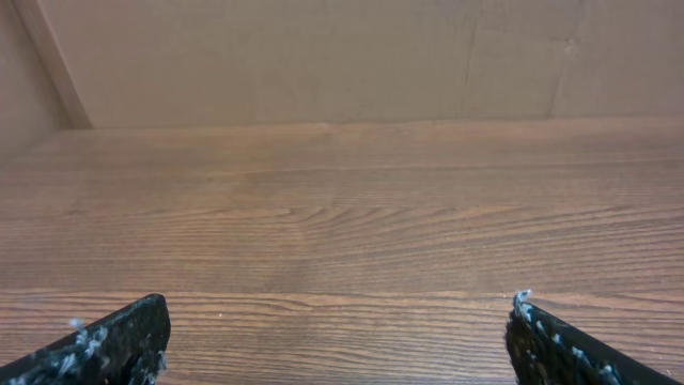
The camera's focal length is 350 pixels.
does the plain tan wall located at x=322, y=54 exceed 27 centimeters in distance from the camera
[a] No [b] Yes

[b] Yes

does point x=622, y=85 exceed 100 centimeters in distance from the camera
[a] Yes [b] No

[b] No

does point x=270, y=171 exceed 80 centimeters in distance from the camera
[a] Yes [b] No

[b] No

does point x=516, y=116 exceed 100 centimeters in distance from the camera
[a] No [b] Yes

[a] No

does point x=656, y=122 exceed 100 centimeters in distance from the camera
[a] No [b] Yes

[a] No

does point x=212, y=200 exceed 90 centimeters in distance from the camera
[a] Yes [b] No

[b] No

